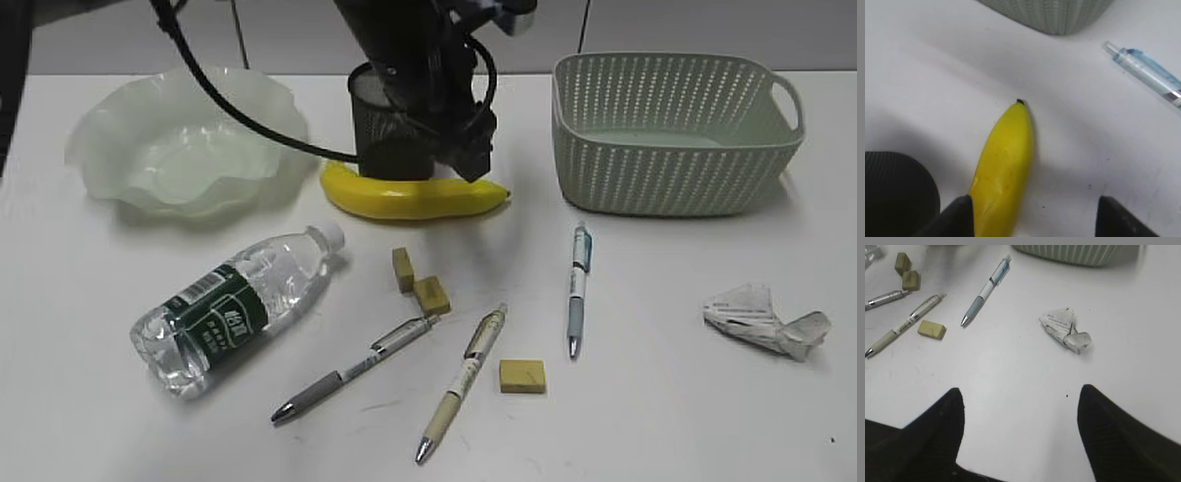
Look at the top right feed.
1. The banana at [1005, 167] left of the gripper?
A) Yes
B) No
A
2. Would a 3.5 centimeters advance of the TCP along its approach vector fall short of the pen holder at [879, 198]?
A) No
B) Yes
A
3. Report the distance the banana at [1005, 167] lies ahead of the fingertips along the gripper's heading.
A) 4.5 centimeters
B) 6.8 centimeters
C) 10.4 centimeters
B
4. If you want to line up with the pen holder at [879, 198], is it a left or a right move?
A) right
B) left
B
